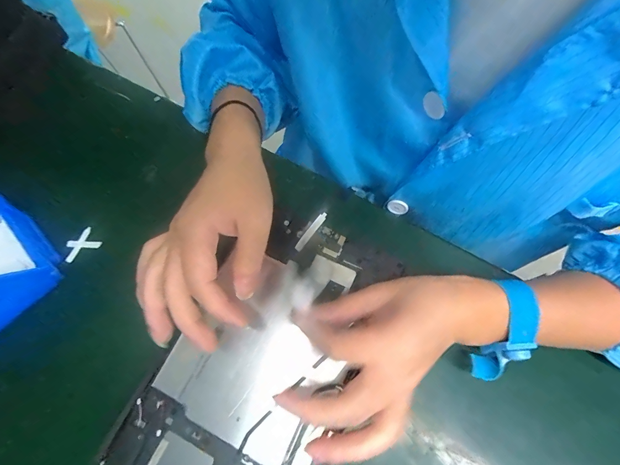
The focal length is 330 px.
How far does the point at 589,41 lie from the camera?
0.149 m

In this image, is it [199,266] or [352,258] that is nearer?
[199,266]

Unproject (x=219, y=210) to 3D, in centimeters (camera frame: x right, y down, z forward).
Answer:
(-6.2, -1.5, 22.3)

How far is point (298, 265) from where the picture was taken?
0.925ft

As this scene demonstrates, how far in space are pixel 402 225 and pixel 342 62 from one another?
149 mm

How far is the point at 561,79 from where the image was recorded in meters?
0.164

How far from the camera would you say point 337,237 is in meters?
0.288

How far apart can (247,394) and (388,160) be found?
22.6cm

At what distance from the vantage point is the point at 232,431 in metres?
0.241

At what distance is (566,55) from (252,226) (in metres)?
0.198

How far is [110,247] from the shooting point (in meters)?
0.333

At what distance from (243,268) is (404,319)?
110 millimetres

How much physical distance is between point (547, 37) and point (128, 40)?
1198 mm

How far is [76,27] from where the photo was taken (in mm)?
893

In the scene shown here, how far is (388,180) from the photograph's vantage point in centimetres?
30.3

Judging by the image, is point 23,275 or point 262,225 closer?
point 262,225

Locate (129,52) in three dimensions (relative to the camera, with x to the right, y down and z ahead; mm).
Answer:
(-585, -585, 1054)

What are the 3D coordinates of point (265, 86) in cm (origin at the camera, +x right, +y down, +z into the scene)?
(-4.2, -13.8, 30.8)

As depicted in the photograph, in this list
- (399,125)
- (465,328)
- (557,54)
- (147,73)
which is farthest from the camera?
(147,73)

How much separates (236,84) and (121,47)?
0.975m

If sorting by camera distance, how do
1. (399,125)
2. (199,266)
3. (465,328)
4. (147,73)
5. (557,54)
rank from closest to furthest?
(557,54), (199,266), (465,328), (399,125), (147,73)

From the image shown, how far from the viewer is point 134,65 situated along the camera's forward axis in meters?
1.113

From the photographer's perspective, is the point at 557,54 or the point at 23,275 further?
the point at 23,275
